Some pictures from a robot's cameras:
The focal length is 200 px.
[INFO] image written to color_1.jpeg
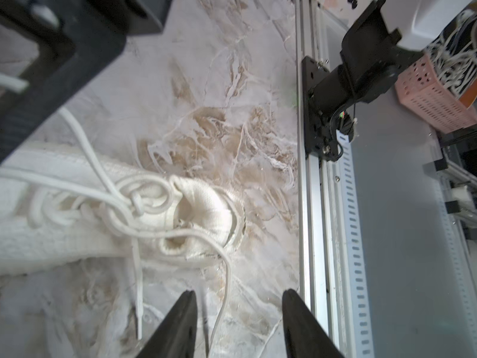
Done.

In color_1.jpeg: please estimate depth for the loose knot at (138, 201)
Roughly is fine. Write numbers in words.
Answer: One hundred twenty-eight millimetres.
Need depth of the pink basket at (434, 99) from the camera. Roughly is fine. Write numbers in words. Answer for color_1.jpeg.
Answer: Five hundred thirty-seven millimetres.
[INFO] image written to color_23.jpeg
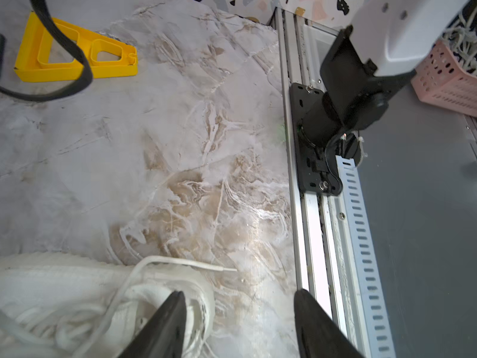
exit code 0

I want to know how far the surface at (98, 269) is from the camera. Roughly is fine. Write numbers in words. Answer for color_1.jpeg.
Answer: One hundred sixty-seven millimetres.
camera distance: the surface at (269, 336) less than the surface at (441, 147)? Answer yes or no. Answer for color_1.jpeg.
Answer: Yes.
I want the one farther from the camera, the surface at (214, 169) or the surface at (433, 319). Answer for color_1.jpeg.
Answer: The surface at (433, 319).
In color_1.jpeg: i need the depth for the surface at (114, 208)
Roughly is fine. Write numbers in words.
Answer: One hundred twenty-four millimetres.
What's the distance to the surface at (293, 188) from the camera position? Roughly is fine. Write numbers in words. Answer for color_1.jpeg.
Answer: Three hundred one millimetres.
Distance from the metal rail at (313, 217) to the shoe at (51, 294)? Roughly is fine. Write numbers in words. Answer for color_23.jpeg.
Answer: Two hundred ninety-two millimetres.
